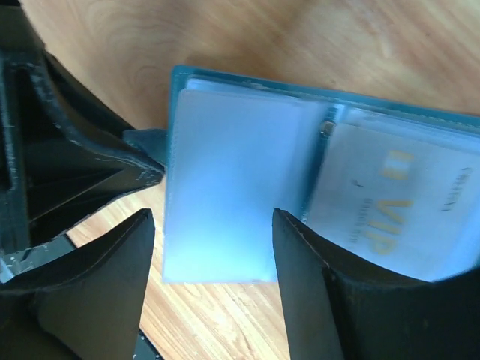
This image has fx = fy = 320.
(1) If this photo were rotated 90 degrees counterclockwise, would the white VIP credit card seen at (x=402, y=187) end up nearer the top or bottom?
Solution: Top.
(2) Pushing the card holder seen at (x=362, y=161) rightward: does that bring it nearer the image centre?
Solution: No.
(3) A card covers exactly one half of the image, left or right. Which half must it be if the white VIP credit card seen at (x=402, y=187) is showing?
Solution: Left.
